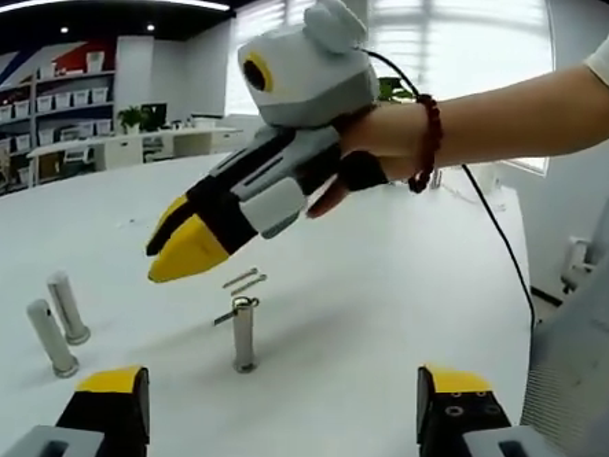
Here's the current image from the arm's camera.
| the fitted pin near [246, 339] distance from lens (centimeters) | 19.0 |
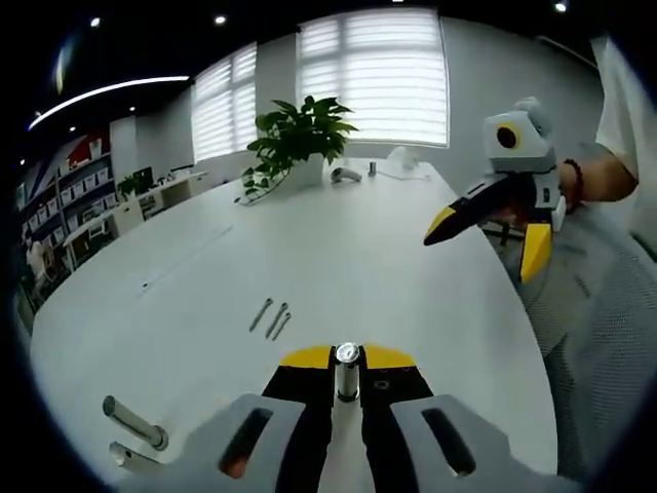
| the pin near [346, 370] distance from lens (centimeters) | 11.3 |
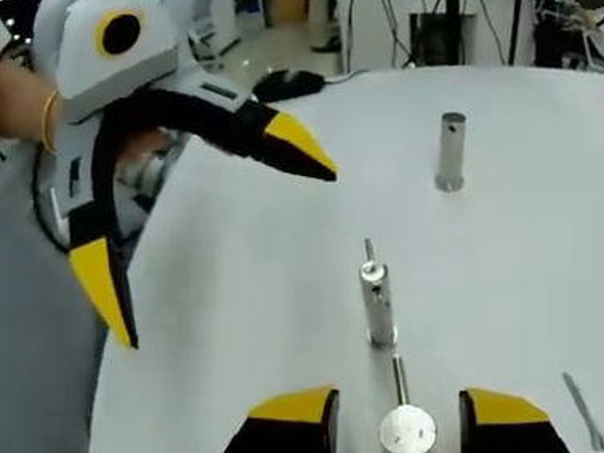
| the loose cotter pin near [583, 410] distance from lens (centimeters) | 11.4 |
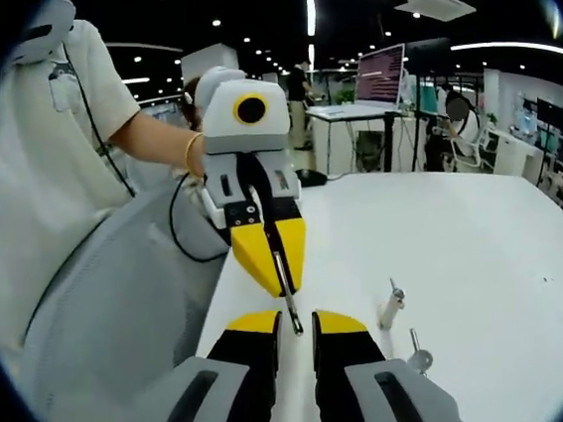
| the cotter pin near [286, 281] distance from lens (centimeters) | 11.7 |
